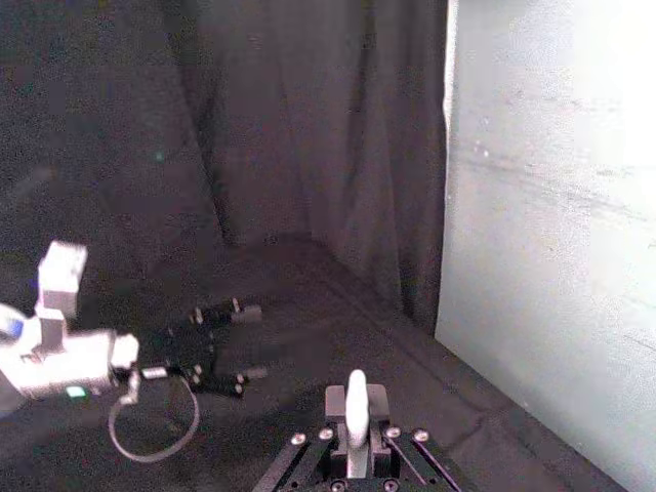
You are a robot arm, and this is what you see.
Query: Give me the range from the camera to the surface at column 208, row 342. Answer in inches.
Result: About 16.6 inches from the camera.
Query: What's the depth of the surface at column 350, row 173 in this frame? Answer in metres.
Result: Depth: 0.829 metres.
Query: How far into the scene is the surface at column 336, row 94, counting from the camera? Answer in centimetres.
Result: 74.9 centimetres or so.
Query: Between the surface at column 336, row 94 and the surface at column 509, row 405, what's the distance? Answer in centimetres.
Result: They're about 58.0 centimetres apart.
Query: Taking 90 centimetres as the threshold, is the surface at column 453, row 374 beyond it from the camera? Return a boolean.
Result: false
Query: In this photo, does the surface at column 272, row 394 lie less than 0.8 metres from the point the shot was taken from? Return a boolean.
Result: true
